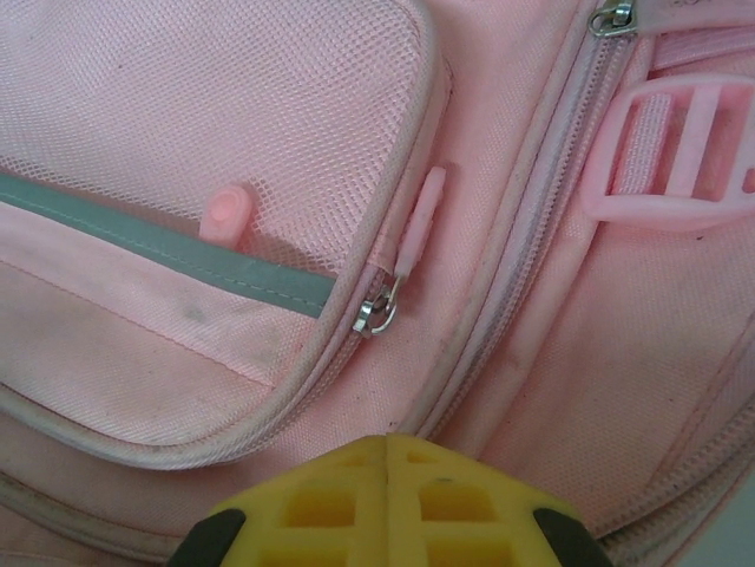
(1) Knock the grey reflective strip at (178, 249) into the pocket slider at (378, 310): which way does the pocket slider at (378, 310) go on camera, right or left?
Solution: Right
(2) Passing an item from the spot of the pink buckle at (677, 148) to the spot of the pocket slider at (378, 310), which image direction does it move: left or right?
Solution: Left
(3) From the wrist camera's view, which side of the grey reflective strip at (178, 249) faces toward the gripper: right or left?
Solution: Right
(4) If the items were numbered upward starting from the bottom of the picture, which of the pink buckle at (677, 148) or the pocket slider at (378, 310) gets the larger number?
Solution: The pink buckle
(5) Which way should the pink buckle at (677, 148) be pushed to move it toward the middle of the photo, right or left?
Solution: Left
